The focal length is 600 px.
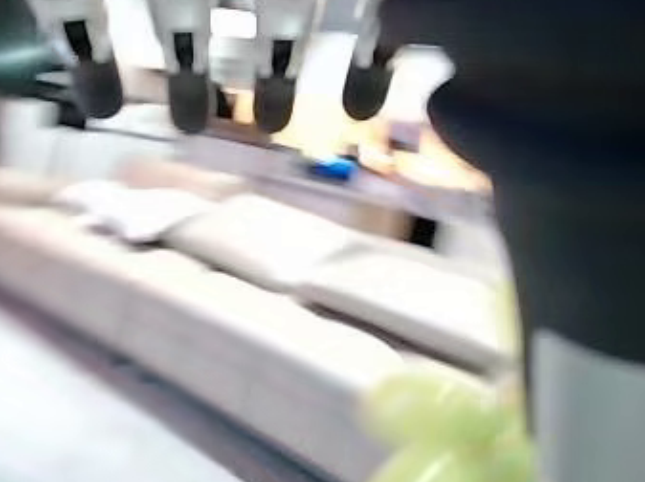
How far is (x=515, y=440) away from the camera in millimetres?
133

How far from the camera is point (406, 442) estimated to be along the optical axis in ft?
0.456

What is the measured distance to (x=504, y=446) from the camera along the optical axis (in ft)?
0.434

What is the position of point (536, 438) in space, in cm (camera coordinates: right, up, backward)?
(2.7, -2.6, -8.2)

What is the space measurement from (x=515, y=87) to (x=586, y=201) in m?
0.012

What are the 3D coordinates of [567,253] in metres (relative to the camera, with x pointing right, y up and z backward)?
(0.024, -0.001, -0.063)

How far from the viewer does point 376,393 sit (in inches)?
5.97

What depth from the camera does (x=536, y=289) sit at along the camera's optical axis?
2.71 inches

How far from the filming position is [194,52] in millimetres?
151

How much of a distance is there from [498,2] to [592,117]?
1.3 cm

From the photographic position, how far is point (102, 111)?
16.3cm

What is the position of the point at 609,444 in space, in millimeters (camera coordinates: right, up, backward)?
(32, -23, -74)

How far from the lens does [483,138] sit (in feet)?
0.205

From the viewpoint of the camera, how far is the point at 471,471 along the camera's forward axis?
5.09 inches
